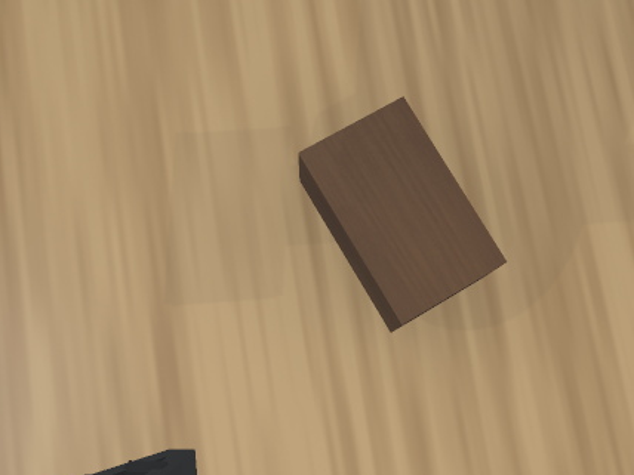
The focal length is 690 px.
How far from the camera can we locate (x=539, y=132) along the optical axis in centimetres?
20.3

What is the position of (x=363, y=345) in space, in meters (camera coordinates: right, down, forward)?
(0.013, 0.030, 0.189)

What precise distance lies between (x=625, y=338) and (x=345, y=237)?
0.086 meters

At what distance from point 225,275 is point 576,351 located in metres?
0.100

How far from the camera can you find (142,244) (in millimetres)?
195

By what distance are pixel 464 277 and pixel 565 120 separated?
68 mm

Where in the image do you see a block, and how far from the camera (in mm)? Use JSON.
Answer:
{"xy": [397, 213], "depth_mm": 172}

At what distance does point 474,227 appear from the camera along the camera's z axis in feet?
0.564

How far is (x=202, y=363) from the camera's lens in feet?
0.616

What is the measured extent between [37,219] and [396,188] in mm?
98

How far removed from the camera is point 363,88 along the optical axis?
20.6cm

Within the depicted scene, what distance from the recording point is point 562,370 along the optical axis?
0.188m

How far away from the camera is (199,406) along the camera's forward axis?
0.185m

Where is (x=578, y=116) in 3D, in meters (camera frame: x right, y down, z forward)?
(0.078, -0.036, 0.204)

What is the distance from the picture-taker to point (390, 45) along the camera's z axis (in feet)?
0.684
